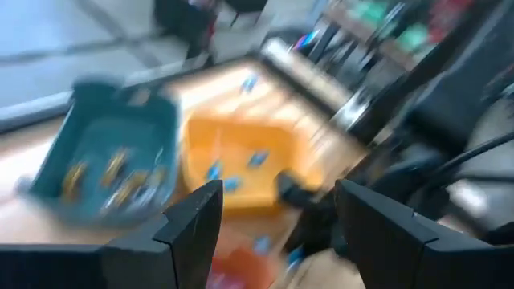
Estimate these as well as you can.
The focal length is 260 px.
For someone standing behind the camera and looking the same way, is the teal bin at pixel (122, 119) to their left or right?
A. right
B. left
B
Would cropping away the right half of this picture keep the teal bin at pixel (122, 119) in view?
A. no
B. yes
B
